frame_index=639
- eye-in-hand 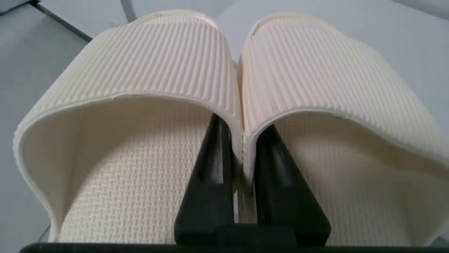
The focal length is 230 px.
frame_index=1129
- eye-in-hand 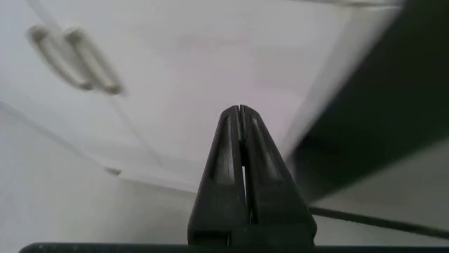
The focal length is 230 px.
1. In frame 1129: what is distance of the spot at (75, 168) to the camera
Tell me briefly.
That's 90 cm.
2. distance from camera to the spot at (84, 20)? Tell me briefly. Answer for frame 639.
Approximately 85 cm.
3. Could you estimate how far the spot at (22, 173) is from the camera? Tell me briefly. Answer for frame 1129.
Roughly 90 cm.
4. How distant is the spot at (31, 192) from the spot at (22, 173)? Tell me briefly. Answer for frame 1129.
About 10 cm.
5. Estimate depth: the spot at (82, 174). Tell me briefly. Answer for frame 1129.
That's 88 cm.
